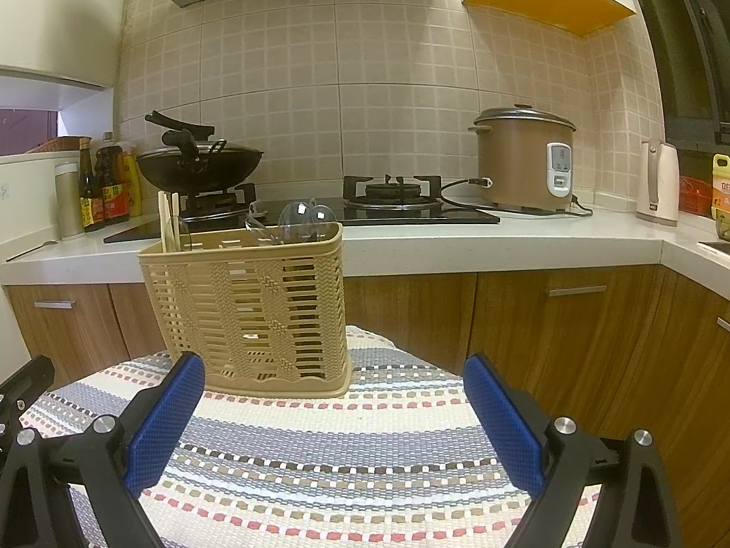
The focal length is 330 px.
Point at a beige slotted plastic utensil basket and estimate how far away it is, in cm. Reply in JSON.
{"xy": [260, 310], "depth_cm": 25.9}
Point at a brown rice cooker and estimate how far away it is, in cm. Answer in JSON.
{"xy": [523, 144], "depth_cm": 60.3}
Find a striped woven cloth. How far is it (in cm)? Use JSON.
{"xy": [377, 496], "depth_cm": 17.9}
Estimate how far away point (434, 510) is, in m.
0.160
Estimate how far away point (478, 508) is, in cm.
15.3
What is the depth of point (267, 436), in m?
0.239
